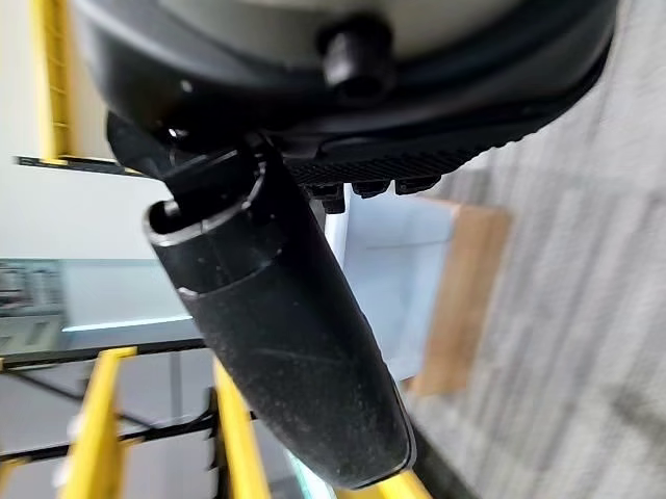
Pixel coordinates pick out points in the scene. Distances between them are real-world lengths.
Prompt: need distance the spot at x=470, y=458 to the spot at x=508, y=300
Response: About 43.2 cm.

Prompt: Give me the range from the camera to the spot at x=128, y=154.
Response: About 5.9 cm.

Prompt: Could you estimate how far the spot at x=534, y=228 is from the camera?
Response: About 65.1 cm.

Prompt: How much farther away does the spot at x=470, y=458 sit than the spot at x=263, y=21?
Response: About 75.8 cm.

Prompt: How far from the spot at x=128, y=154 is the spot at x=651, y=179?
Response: About 67.4 cm.

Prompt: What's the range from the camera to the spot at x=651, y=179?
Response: About 47.1 cm.

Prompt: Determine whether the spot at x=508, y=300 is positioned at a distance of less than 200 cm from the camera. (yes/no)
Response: Yes.

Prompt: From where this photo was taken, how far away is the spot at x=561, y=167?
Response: About 60.4 cm.

